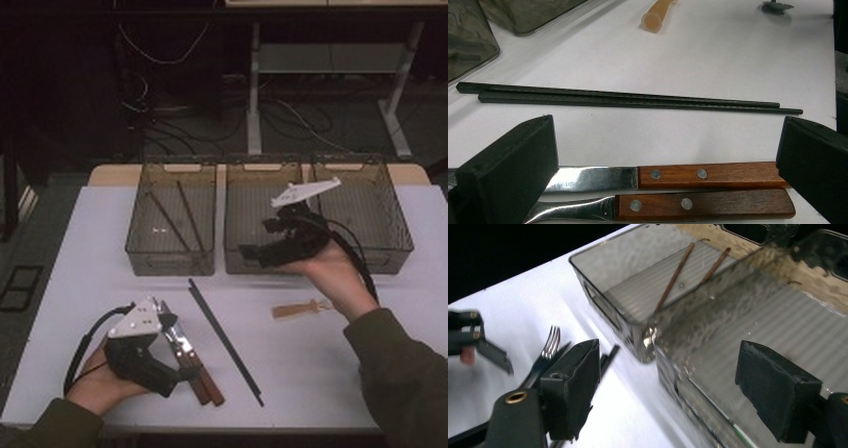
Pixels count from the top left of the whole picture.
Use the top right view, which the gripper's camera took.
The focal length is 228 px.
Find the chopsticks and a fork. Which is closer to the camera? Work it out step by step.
Chopsticks: pixel (628, 99), depth: about 16.7 cm
Fork: pixel (660, 204), depth: about 11.6 cm
Comparison: 11.6 < 16.7
Answer: fork
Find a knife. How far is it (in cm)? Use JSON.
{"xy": [660, 175], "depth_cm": 12.6}
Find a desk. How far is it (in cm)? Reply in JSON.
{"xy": [718, 51], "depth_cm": 22.3}
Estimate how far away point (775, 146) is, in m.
0.160
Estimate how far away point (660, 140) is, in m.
0.152
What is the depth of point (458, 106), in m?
0.149
